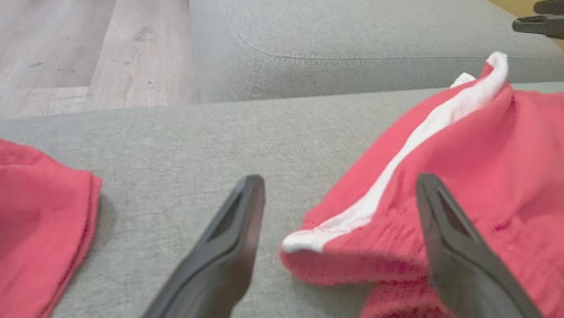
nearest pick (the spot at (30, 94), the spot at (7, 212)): the spot at (7, 212)
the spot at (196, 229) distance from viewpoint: 17.9 cm
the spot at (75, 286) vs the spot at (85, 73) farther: the spot at (85, 73)
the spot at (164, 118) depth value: 26.7 cm
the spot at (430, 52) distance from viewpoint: 50.4 cm
